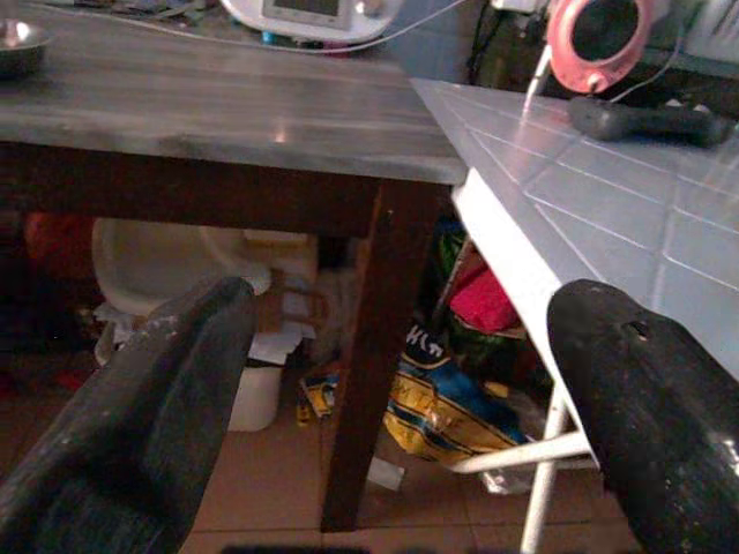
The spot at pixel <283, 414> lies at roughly 99.7 cm from the camera.
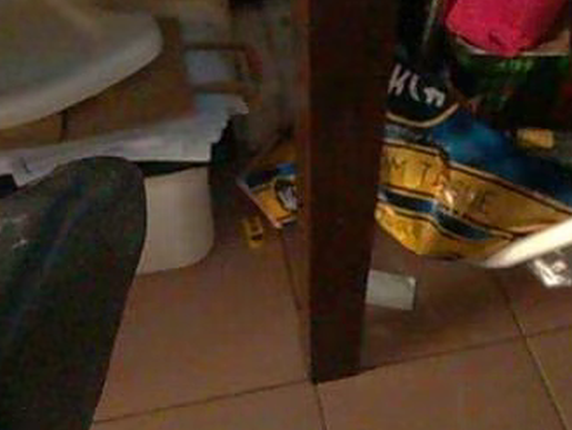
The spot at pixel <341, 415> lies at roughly 87.4 cm from the camera.
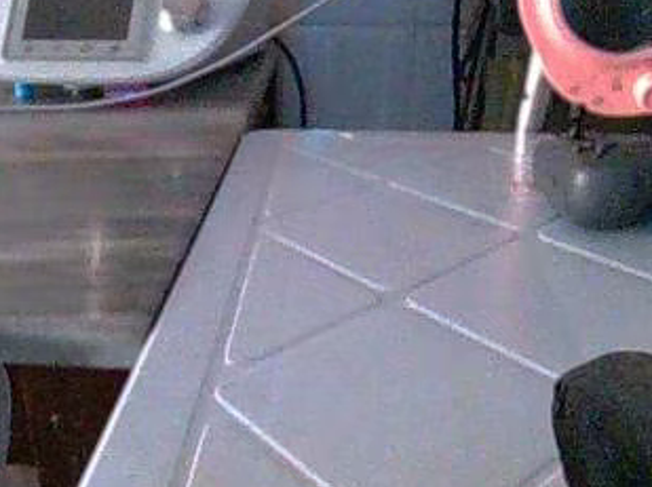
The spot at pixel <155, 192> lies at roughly 48.2 cm from the camera.
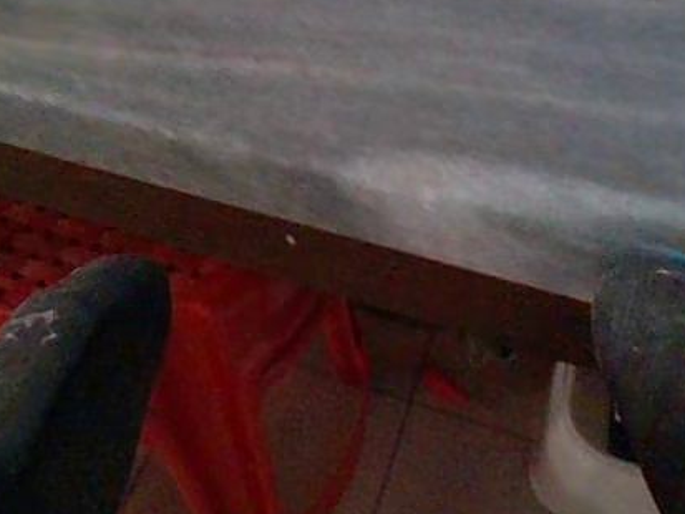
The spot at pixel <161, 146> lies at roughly 12.0 cm from the camera.
